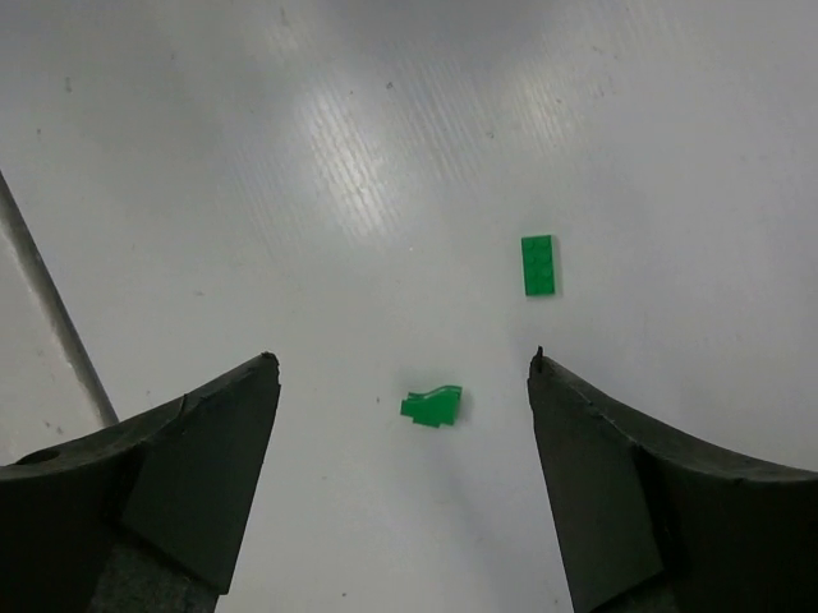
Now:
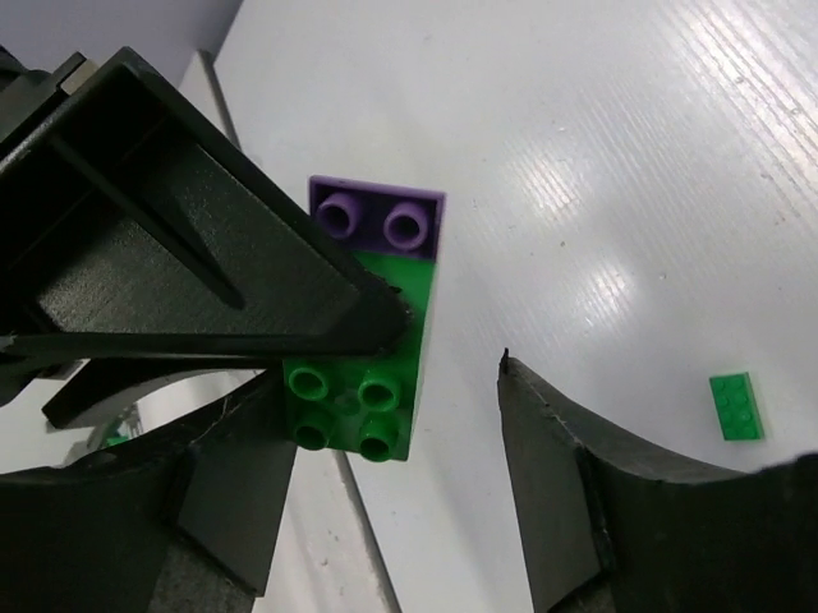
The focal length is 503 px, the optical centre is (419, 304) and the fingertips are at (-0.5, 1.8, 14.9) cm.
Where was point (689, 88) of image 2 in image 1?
out of view
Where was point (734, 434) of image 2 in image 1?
[535, 290]
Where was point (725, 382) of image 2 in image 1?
[534, 242]
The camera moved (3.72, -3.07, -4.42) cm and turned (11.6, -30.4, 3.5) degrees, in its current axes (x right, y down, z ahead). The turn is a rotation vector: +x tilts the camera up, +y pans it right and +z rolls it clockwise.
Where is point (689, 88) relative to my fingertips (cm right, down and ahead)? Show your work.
Same point in image 1: out of view, so can't triangulate
Estimated depth ≈ 26.2 cm
Right of the camera ≈ 14.3 cm
Down from the camera ≈ -11.4 cm
From the fingertips = (right, down, depth) - fingertips = (14.3, -11.4, 26.2) - (-0.5, 1.8, 14.9) = (14.8, -13.2, 11.3) cm
Between the fingers? no
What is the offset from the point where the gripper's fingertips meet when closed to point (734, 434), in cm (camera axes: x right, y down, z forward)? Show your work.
Same point in image 1: (535, 290)
Lens distortion: small
With the camera's turn undone = (535, 290) rotated by (-11.6, 30.4, -3.5) degrees = (903, 388)
Shift in x = 903 - 734 = 169 px
Pixels from centre = 903 - 419 = 484 px
Depth = (focal length * move right - pixels from centre * move ahead) / shift = (503 * 3.72 - 484 * (-4.42)) / 169 = (1871.16 - (-2139.28)) / 169 = 4010.44 / 169 = 23.7 cm
Right of the camera ≈ 15.0 cm
Down from the camera ≈ 6.2 cm
From the fingertips = (right, down, depth) - fingertips = (15.0, 6.2, 23.7) - (-0.5, 1.8, 14.9) = (15.5, 4.4, 8.8) cm
Between the fingers? no
